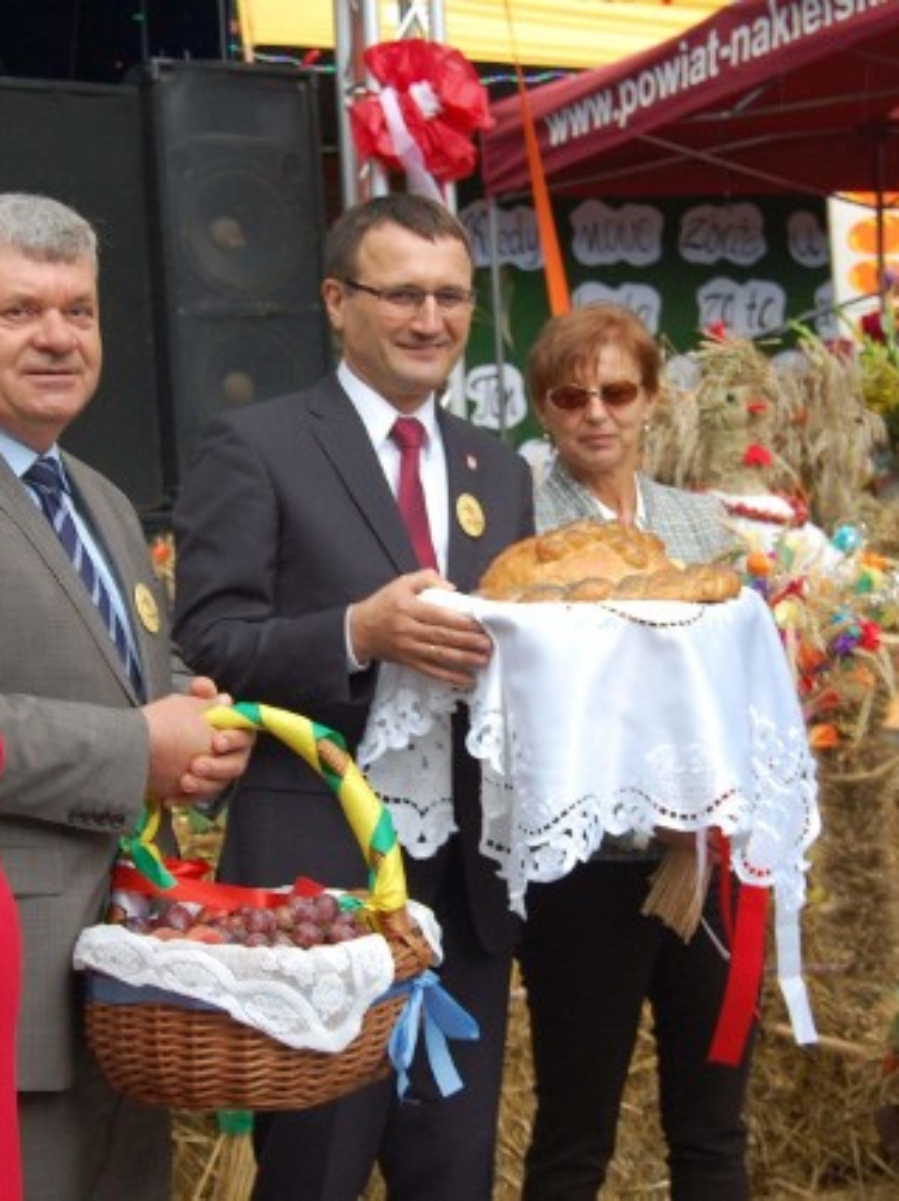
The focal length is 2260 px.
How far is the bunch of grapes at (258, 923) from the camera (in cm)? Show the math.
Edge pixels: (117, 923), (365, 915)
Actual span: about 28.9 cm
Apparent span = sqrt((365 - 117)^2 + (923 - 915)^2) = 248 px
Depth = focal length * actual span / apparent span = 2260 * 28.9 / 248 = 263.4 cm
